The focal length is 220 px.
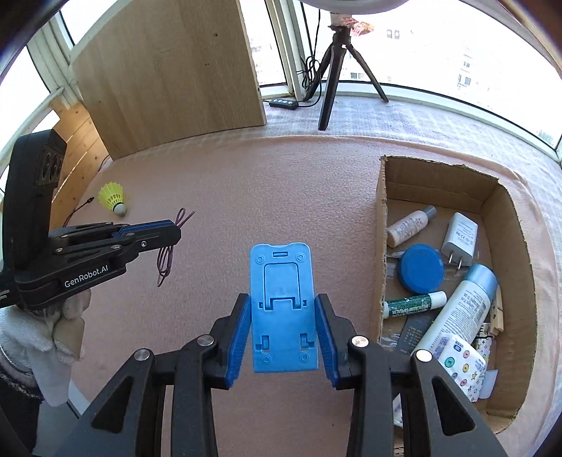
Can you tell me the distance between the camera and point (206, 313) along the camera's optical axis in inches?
8.61

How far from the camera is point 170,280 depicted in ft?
0.81

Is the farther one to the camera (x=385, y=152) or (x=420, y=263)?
(x=385, y=152)

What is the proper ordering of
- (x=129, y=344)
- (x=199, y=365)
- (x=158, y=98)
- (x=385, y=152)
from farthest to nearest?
(x=158, y=98) → (x=385, y=152) → (x=129, y=344) → (x=199, y=365)

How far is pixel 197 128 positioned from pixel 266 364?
46.4 centimetres

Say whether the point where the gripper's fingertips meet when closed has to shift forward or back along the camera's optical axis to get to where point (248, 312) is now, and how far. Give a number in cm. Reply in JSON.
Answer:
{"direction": "back", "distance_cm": 2.2}

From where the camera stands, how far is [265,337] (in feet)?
0.35

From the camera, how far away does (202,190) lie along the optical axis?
12.33 inches

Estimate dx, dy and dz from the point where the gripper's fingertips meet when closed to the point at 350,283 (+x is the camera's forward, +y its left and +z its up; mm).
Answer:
(74, -65, -3)

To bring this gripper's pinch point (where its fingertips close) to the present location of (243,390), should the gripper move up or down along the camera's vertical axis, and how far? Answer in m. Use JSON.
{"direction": "down", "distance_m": 0.105}

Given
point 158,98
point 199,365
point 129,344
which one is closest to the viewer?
point 199,365

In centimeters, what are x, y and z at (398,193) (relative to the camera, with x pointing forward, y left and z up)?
(22.1, -13.5, 5.9)

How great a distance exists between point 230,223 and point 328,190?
0.425 feet

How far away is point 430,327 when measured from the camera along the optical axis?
145 mm

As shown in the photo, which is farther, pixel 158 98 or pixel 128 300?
pixel 158 98

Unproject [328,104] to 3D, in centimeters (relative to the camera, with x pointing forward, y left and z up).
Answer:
(29.9, -7.7, 23.1)

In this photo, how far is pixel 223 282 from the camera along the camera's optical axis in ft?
0.76

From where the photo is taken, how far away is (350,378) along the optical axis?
0.201ft

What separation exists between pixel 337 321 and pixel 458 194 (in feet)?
0.75

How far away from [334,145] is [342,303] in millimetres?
233

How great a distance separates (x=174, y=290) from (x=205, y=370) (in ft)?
0.68

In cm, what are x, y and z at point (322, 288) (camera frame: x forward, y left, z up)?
(20.7, -4.0, -4.4)

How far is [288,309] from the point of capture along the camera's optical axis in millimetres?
112

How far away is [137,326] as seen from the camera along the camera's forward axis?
226 mm

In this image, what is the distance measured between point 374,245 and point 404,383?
0.567 feet

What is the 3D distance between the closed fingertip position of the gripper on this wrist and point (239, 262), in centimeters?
12.2

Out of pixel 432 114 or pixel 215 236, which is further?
pixel 432 114
